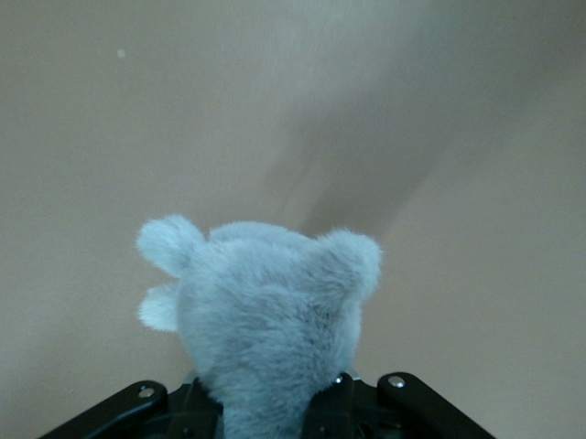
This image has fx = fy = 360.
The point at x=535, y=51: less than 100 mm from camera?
no
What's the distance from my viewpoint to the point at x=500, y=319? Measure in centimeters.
approximately 27.6 cm
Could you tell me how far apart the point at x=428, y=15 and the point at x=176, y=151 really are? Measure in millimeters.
approximately 191 mm
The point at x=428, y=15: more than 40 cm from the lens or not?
no
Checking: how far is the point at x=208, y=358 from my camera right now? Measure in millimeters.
approximately 100 mm
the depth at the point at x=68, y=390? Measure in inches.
approximately 11.3 in
